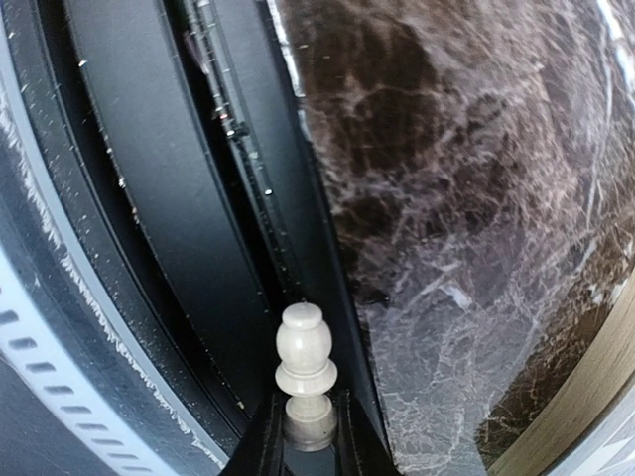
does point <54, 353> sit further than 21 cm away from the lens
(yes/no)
No.
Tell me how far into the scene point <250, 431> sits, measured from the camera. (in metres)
0.073 m.
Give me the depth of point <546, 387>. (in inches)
3.9 in.
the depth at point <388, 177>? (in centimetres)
6.6 cm.
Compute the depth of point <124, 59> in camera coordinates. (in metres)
0.054 m.
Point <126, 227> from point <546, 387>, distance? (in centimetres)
14.6 cm.
